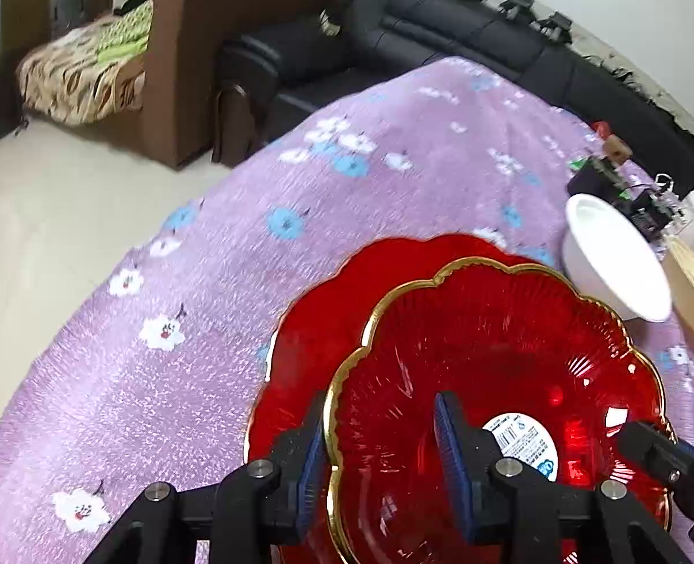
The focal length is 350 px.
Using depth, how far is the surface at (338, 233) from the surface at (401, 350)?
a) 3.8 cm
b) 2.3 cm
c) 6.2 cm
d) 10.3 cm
d

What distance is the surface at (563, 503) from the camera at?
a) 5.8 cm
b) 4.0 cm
a

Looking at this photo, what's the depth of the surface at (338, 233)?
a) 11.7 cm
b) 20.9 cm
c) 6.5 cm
b

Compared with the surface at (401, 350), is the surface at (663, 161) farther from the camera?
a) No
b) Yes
b

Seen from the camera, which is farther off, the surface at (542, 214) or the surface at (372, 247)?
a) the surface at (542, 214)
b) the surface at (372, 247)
a

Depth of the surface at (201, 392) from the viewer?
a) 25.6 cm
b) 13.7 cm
b

